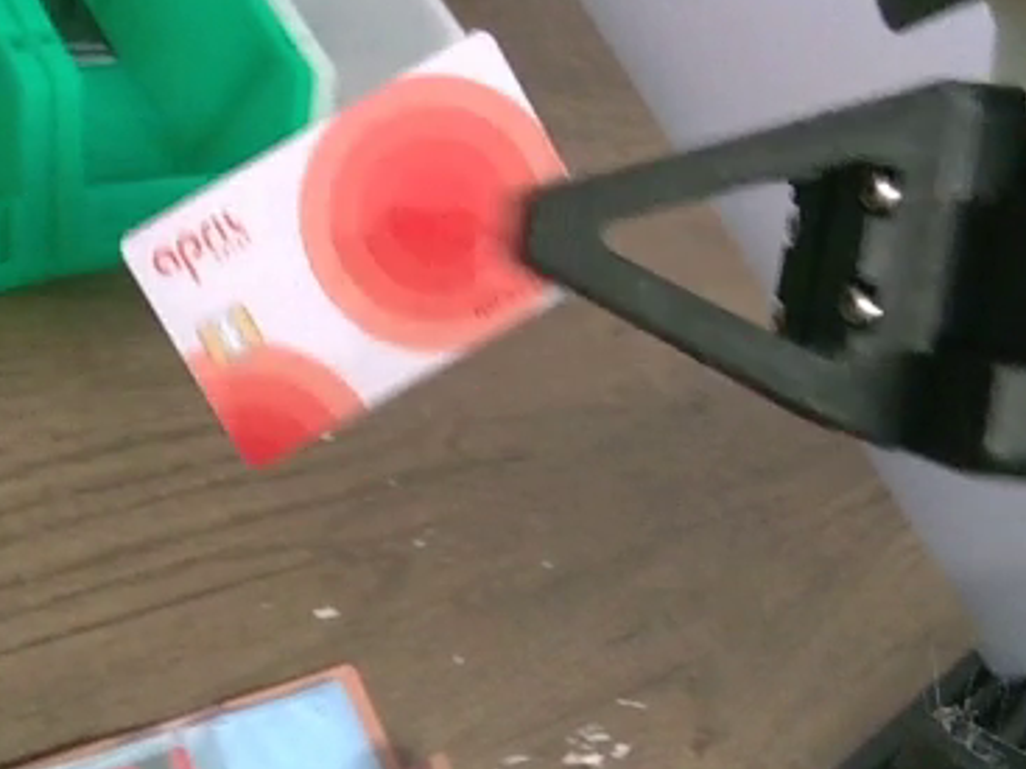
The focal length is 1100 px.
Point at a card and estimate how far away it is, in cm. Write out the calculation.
Position in the image: (336, 272)
Edges: (185, 359), (553, 146)
Size in the image = sqrt((553 - 185)^2 + (359 - 146)^2) = 425 px
Actual size: about 8.5 cm
Distance from the camera = focal length * actual size / size in the image = 1100 * 8.5 / 425 = 22.0 cm
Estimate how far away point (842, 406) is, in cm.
19.7
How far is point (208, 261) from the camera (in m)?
0.220
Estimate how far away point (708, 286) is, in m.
0.717
